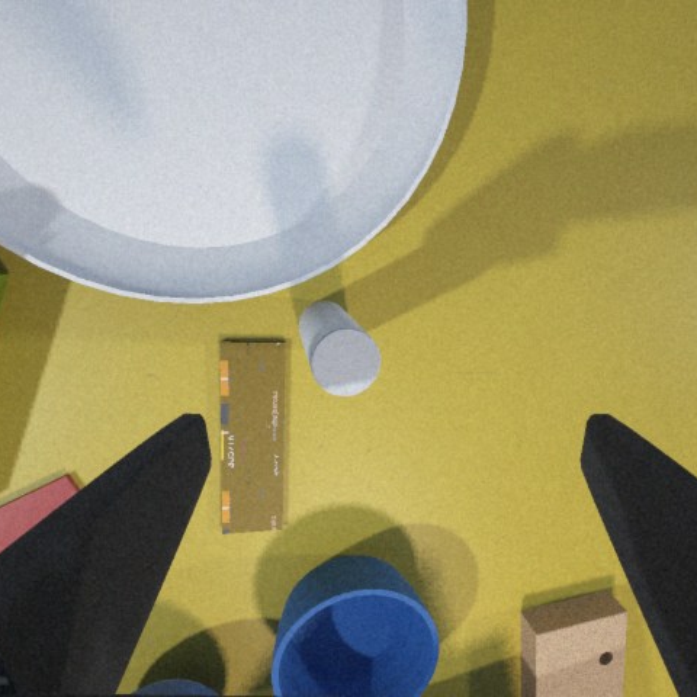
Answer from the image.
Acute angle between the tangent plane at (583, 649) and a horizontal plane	0 degrees
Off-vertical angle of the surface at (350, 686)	11 degrees
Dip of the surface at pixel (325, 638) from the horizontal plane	0 degrees
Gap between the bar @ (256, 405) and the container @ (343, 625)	3 cm
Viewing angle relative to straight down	15 degrees
